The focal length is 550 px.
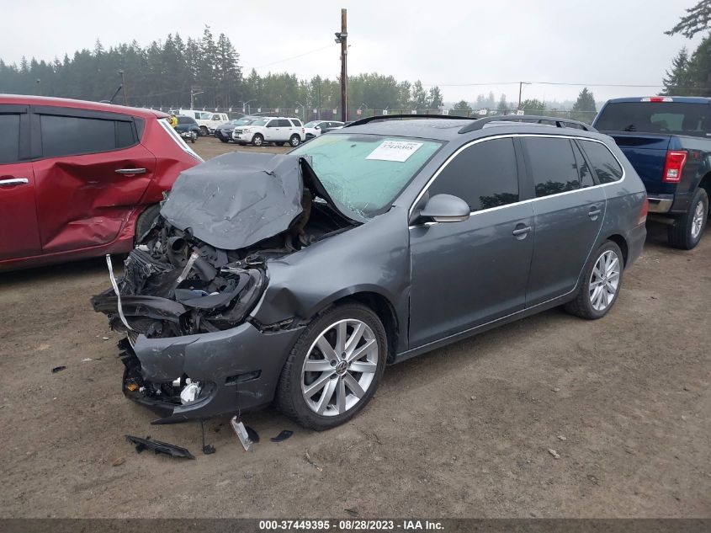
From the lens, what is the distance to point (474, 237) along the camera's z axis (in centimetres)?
364

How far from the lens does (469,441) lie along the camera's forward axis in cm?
310

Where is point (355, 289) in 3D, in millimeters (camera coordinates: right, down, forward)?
(0, 125, 3031)

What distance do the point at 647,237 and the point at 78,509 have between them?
8.53 meters

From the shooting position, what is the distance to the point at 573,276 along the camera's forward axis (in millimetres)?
4570

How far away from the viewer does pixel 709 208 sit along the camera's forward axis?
9.26 m

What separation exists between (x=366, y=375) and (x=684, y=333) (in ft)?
10.4

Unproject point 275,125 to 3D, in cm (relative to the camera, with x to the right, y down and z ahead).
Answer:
(-466, -823, 3216)

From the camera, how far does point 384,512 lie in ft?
8.30

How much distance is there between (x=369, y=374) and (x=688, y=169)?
19.9ft

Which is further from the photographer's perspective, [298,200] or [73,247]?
[73,247]

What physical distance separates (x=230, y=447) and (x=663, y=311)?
14.3ft

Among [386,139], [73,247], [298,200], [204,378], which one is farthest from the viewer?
[73,247]

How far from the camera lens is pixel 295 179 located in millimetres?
3279

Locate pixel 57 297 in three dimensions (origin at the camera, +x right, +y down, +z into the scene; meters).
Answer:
(-2.80, 0.29, 5.19)

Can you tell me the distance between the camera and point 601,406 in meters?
3.53

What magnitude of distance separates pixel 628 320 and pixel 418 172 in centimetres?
282

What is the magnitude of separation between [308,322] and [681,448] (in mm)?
2210

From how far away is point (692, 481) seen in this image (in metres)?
2.81

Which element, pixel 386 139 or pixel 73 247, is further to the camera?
pixel 73 247

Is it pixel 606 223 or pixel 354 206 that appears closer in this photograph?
pixel 354 206

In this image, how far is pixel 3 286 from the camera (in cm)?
545

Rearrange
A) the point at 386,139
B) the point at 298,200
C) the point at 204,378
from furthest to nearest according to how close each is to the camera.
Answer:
1. the point at 386,139
2. the point at 298,200
3. the point at 204,378
